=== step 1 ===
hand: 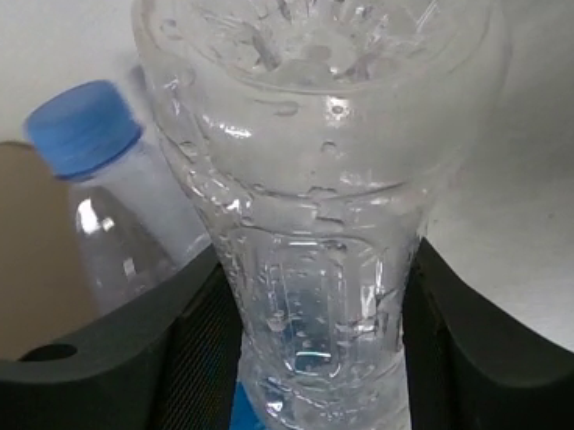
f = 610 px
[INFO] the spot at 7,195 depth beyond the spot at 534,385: 25 centimetres
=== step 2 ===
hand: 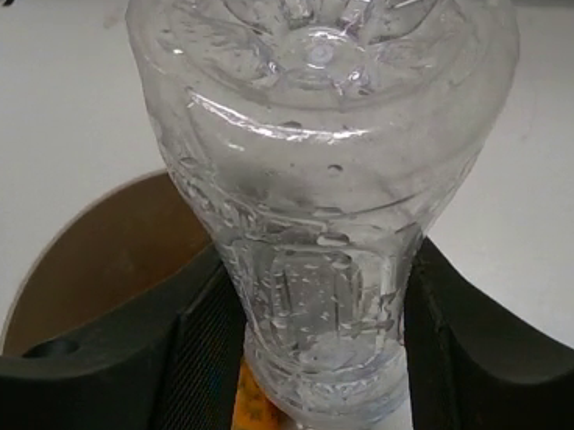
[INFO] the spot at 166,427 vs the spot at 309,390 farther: the spot at 309,390
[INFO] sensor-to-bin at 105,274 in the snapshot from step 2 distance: 40 centimetres
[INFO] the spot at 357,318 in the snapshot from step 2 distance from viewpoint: 13 centimetres
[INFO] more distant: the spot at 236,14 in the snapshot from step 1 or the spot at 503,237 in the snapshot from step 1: the spot at 503,237 in the snapshot from step 1
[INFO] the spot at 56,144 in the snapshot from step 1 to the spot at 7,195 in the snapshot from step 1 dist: 11 centimetres
